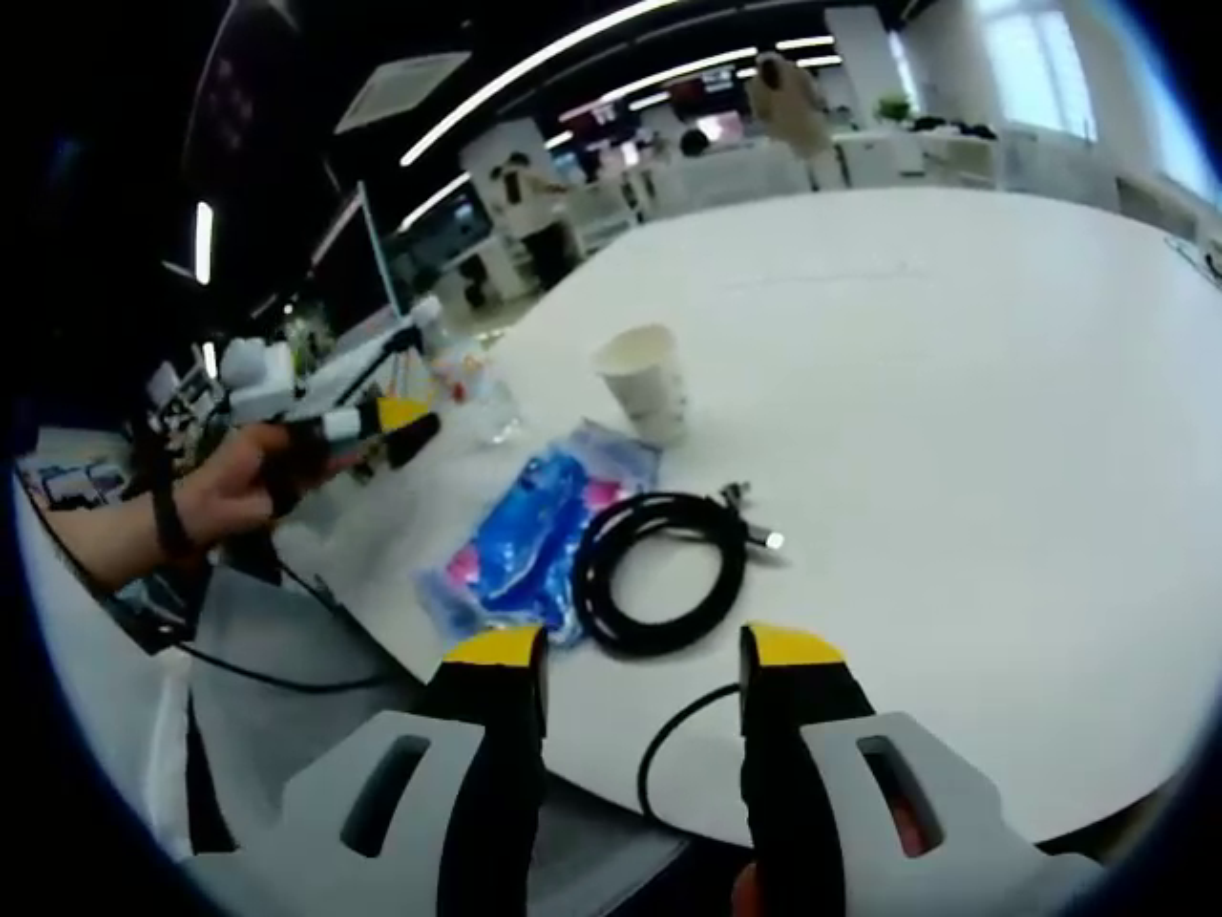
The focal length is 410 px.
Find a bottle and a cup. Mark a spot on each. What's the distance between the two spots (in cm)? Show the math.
Bottle: at (455, 358), depth ≈ 36.7 cm
Cup: at (638, 362), depth ≈ 29.2 cm
Offset across the image ≈ 18.0 cm
Depth offset = 36.7 - 29.2 = 7.5 cm
Distance = √(offset across the image² + depth offset²) = √(18.0² + 7.5²) = 19.5 cm
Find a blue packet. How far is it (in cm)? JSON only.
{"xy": [506, 577], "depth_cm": 23.6}
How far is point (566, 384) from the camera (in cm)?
47.6
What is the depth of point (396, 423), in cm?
30.3
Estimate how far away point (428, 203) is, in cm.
359.3
